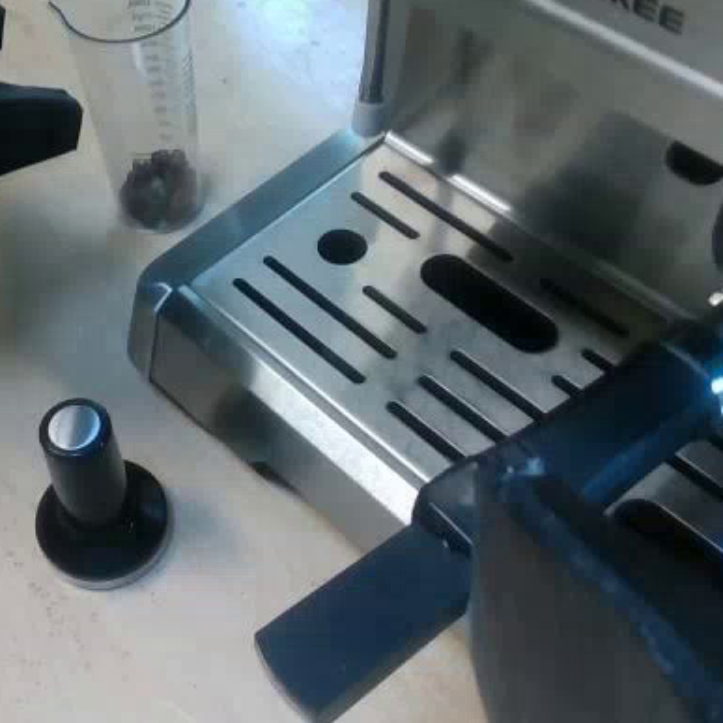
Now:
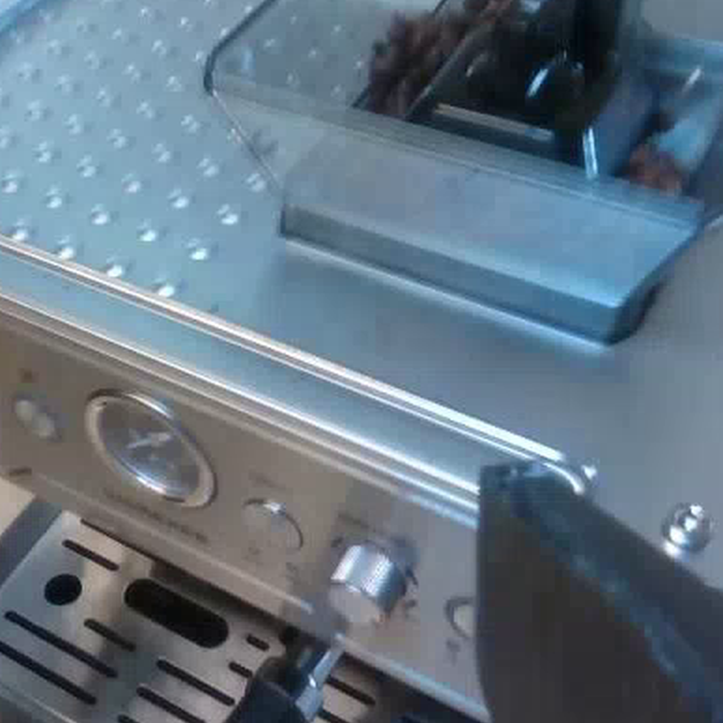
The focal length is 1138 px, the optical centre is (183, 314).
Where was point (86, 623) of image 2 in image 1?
[366, 290]
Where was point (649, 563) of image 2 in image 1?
on the gripper
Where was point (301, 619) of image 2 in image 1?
out of view
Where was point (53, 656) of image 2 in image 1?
[316, 318]
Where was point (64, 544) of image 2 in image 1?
[353, 197]
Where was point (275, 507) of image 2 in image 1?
out of view
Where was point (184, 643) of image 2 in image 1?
[492, 339]
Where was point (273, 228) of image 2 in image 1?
out of view
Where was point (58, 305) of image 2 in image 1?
out of view
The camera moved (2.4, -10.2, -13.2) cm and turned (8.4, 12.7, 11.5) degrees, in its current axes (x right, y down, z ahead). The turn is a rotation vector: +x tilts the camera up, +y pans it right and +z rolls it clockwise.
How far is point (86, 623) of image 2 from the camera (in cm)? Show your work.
In image 1: (366, 290)
Lens distortion: small
Without the rotation = (366, 290) rotated by (-8.4, -12.7, -11.5) degrees = (122, 446)
Shift in y = 446 - 623 = -177 px
Pixels from centre = 446 - 314 = 132 px
Depth = (focal length × move down - pixels from centre × move ahead) / shift = (1138 × (-10.2) - 132 × (-13.2)) / (-177) = (-11607.6 - (-1742.4)) / (-177) = -9865.2 / (-177) = 55.7 cm
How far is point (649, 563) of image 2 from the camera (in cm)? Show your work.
In image 1: it moves with the camera, so can't triangulate
Estimated depth ≈ 9.2 cm
